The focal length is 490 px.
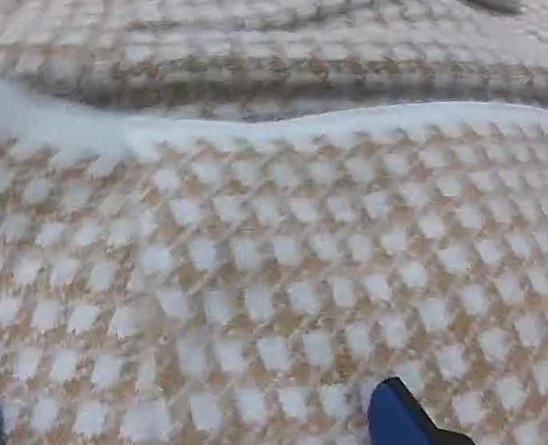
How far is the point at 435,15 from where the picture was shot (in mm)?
203

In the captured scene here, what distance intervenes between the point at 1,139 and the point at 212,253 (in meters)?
0.076

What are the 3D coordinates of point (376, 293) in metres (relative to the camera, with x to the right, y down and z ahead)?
(0.027, 0.018, 0.125)

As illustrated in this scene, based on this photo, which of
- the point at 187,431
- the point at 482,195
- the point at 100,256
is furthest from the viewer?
the point at 482,195

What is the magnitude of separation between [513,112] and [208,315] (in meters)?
0.145

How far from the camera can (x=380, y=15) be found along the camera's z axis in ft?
0.649

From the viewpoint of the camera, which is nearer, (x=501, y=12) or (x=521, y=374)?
(x=521, y=374)

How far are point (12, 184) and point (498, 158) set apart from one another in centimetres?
15.7

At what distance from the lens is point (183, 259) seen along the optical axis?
0.404 ft

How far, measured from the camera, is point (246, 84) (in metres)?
0.161

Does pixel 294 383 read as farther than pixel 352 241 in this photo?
No

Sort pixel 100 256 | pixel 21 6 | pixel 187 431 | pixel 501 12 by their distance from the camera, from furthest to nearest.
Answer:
1. pixel 501 12
2. pixel 21 6
3. pixel 100 256
4. pixel 187 431

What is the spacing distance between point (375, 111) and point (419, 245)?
54 millimetres

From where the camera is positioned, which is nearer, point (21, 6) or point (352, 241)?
point (352, 241)

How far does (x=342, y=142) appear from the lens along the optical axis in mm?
153

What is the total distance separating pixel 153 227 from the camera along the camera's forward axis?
12.7 cm

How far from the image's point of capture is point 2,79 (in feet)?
0.468

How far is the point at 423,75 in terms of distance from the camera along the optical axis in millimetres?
172

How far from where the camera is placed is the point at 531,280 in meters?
0.128

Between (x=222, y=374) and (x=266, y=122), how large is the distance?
0.084 meters

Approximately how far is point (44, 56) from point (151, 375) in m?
0.114

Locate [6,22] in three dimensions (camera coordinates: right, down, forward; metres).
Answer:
(-0.100, -0.081, 0.159)

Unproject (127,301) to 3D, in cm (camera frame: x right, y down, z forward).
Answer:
(-3.6, 2.0, 11.6)
